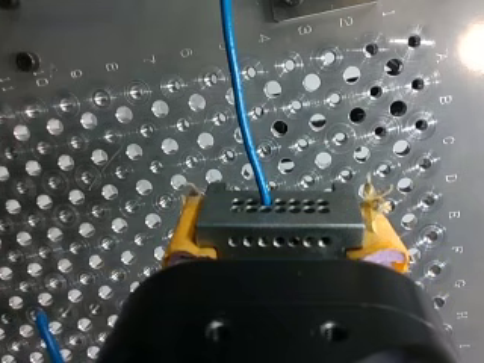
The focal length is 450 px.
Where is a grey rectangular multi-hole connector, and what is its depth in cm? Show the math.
Position in the image: (309, 226)
Endpoints: (199, 220), (362, 222)
Size in the image = √((362 − 199)² + (222 − 220)²) = 163 px
Actual size ≈ 4.1 cm
Depth = focal length × actual size ÷ size in the image = 450 × 4.1 ÷ 163 = 11.3 cm
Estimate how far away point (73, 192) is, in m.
0.257
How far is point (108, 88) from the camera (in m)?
0.238
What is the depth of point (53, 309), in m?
0.280
